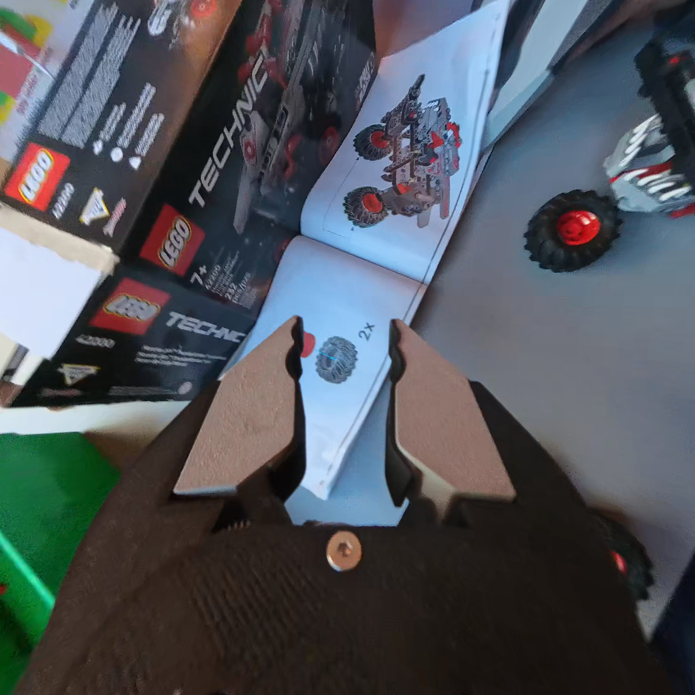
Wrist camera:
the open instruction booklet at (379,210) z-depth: 24.6 centimetres
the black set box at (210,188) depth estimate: 16.3 centimetres
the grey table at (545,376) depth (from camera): 22.4 centimetres
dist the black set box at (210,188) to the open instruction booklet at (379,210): 13.5 centimetres
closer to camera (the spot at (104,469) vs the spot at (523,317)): the spot at (523,317)
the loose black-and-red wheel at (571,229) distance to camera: 22.0 centimetres
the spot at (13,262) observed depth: 14.2 centimetres
